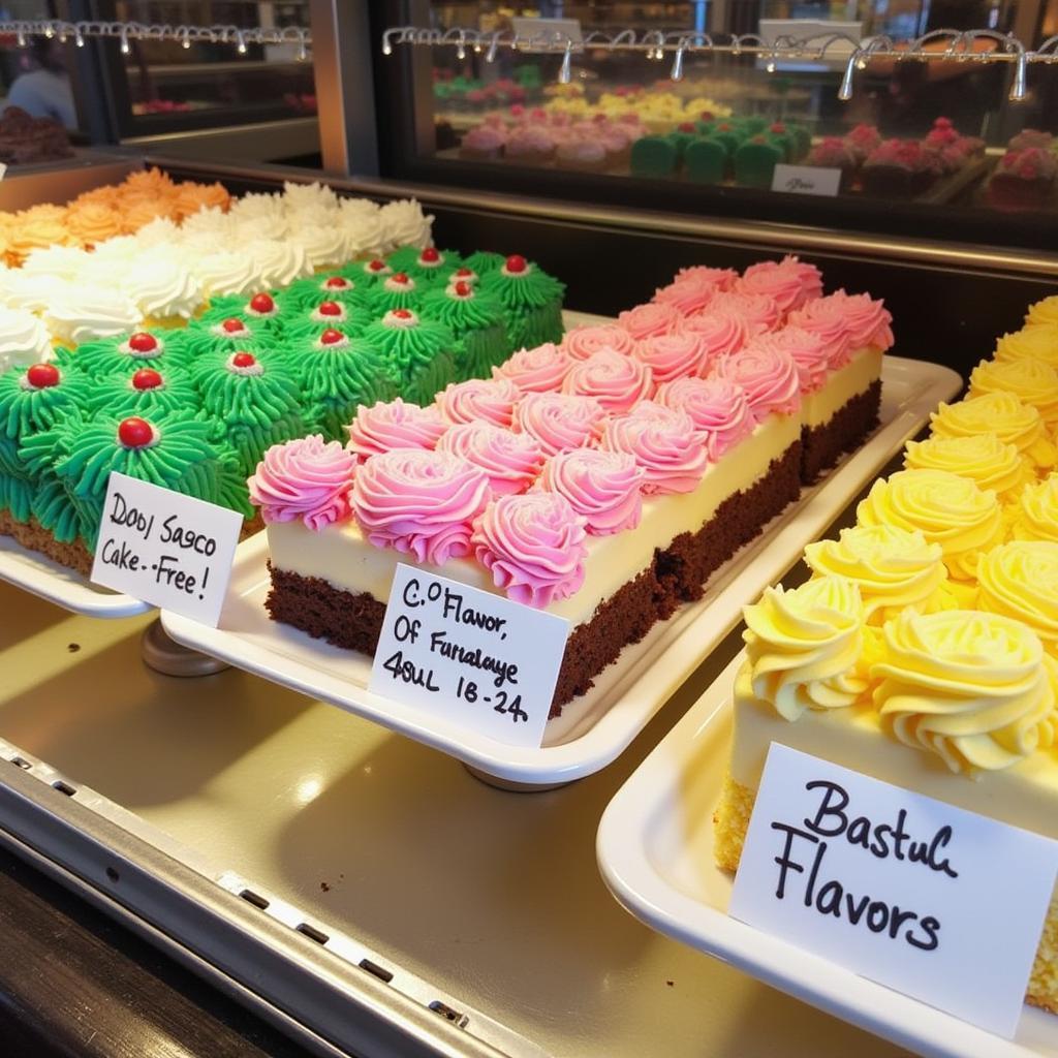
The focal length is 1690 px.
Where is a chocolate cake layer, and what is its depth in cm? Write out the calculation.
Position in the image: (608, 619)
Opposite edges: (273, 619), (798, 492)
Size in the image = √((798 - 273)² + (619 - 492)²) = 540 px
True size ≈ 22.6 cm
Distance from the camera = focal length × true size / size in the image = 1690 × 22.6 / 540 = 70.7 cm
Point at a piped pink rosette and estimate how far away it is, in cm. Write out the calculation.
Position in the image: (421, 502)
Opposite edges: (350, 493), (481, 511)
Size in the image = √((481 - 350)² + (511 - 493)²) = 132 px
True size ≈ 5.3 cm
Distance from the camera = focal length × true size / size in the image = 1690 × 5.3 / 132 = 67.9 cm
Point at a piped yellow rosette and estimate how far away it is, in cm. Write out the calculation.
Position in the image: (804, 648)
Opposite edges: (773, 706), (842, 578)
Size in the image = √((842 - 773)² + (706 - 578)²) = 145 px
True size ≈ 4.9 cm
Distance from the camera = focal length × true size / size in the image = 1690 × 4.9 / 145 = 57.1 cm
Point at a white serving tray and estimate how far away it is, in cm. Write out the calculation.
Position in the image: (619, 680)
Opposite edges: (181, 643), (956, 389)
Size in the image = √((956 - 181)² + (643 - 389)²) = 816 px
True size ≈ 33.1 cm
Distance from the camera = focal length × true size / size in the image = 1690 × 33.1 / 816 = 68.6 cm
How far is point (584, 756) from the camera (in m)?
0.609
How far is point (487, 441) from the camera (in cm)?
70.8
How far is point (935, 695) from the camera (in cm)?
54.2
